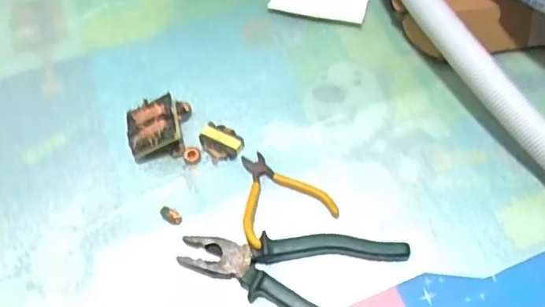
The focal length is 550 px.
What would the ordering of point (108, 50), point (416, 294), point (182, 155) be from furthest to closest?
point (108, 50) > point (182, 155) > point (416, 294)

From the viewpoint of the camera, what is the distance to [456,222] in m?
0.501

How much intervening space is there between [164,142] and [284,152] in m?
0.117

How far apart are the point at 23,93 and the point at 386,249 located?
408 mm

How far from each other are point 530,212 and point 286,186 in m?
0.224

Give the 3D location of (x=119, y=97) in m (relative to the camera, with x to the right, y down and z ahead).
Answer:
(-0.162, -0.059, 0.576)

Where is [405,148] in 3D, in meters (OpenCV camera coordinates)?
(0.130, -0.005, 0.536)

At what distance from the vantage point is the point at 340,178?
525 mm

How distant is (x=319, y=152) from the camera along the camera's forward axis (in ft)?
1.766

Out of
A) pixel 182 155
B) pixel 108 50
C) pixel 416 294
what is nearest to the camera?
pixel 416 294

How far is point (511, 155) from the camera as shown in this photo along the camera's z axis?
525 millimetres

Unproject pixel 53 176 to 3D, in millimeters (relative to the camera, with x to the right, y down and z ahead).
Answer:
(-214, 23, 534)

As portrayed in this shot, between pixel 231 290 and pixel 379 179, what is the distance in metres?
0.175

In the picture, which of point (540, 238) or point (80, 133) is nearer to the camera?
point (540, 238)

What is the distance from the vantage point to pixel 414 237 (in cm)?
49.5

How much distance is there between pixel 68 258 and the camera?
1.632 ft

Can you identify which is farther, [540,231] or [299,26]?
[299,26]

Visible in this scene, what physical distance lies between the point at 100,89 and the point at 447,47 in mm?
357

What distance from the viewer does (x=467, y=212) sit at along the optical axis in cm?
50.5

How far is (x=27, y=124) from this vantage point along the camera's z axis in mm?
561

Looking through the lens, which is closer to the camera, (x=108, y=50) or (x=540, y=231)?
(x=540, y=231)

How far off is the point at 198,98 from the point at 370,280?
25.2cm

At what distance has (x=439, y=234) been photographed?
496 millimetres
